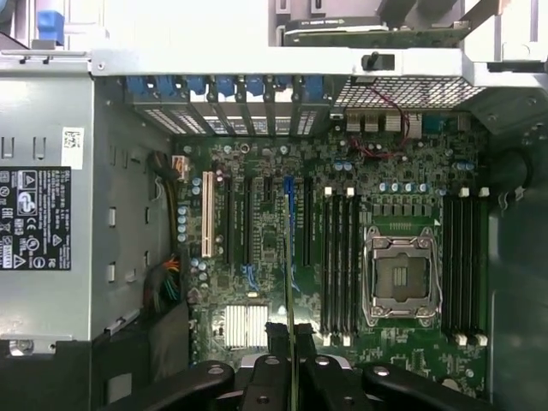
Q1. How far off is the power supply at (43, 215) from whoever took this picture?
A1. around 0.206 m

Q2. Say the depth of the ram at (291, 343).
A2. around 0.127 m

Q3. what is distance of the CPU socket at (398, 277) to the camera
A3. around 0.345 m

Q4. camera to the surface at (412, 60) distance pls
A4. around 0.199 m

Q5. What is the depth value of the surface at (469, 64)?
A5. around 0.208 m

